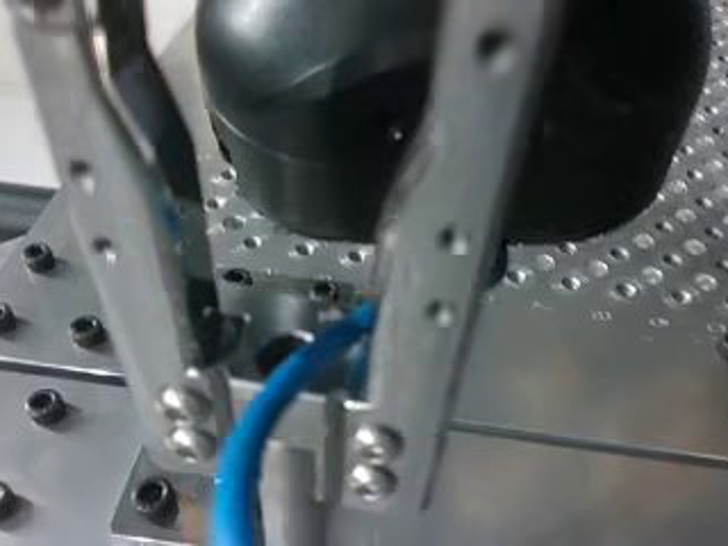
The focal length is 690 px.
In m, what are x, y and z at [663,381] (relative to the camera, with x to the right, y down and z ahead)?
(0.098, 0.036, 0.225)

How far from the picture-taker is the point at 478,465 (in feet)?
0.655

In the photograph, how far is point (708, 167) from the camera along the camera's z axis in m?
0.315

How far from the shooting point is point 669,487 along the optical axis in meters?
0.197

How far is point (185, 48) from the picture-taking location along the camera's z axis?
1.208 feet

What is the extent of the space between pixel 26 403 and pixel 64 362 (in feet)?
0.055

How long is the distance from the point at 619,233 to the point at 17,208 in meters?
0.260

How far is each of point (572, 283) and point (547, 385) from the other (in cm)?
5.1

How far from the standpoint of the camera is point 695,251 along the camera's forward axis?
27.3cm

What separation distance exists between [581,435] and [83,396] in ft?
0.496

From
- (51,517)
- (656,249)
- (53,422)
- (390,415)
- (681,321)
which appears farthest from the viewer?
(656,249)

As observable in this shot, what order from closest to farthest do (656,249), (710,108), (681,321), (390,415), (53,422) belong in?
(390,415) < (53,422) < (681,321) < (656,249) < (710,108)

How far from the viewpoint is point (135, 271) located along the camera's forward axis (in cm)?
5.4

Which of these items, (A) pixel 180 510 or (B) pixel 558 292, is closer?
(A) pixel 180 510

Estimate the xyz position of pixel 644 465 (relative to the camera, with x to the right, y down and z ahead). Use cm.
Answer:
(8.3, 5.7, 20.2)

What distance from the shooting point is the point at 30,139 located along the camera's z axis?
148.8cm

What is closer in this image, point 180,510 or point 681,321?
point 180,510

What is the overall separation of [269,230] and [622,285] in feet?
0.442

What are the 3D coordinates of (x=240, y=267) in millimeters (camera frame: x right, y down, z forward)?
(-45, -2, 251)

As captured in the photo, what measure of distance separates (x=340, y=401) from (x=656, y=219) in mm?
257

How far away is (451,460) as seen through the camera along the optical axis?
0.657 feet

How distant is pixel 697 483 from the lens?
0.652ft
